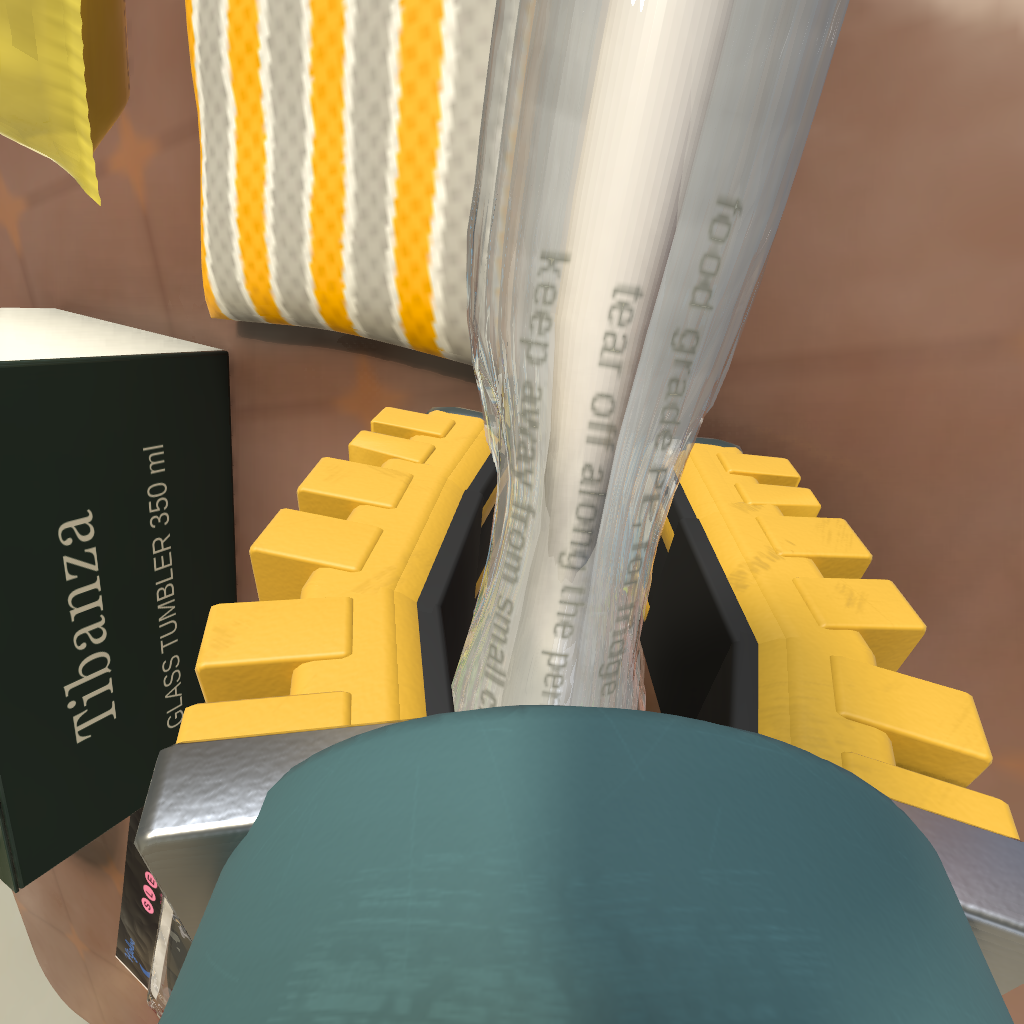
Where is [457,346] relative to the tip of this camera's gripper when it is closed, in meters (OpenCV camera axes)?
(-0.023, -0.038, 0.016)

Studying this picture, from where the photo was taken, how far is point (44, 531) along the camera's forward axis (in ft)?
0.511

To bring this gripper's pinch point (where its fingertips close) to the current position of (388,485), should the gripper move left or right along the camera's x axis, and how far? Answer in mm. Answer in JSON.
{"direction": "left", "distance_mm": 29}

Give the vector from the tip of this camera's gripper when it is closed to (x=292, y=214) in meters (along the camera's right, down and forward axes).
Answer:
(-0.060, -0.069, 0.022)

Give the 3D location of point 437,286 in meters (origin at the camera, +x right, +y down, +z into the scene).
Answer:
(-0.015, -0.046, 0.129)

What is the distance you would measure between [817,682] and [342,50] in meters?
0.140

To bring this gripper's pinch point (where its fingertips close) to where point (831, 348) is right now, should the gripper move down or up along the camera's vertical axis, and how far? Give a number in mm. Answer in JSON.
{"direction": "up", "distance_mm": 32}

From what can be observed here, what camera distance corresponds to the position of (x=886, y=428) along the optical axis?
113 mm

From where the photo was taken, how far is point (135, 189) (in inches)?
7.43

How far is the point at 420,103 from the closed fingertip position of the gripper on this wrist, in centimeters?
8.5

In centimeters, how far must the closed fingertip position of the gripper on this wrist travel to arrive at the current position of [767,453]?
4.2

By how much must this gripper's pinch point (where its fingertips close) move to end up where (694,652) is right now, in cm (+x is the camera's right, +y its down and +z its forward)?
(1.5, 1.8, -2.7)

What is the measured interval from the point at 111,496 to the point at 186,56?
0.388 ft

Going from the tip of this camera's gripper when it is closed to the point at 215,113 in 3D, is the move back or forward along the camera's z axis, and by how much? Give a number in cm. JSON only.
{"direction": "forward", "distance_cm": 2.7}

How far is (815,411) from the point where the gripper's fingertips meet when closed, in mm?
51

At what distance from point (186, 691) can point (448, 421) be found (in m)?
0.159

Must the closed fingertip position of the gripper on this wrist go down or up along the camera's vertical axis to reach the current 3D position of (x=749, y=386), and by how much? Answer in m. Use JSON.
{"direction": "up", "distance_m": 0.027}

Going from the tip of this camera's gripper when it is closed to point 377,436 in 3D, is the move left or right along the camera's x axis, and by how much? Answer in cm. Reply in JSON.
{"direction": "left", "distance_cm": 3.3}

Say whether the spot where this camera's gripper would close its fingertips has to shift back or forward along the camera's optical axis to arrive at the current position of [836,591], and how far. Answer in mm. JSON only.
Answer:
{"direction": "back", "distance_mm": 34}

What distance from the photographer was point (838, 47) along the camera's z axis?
103 mm
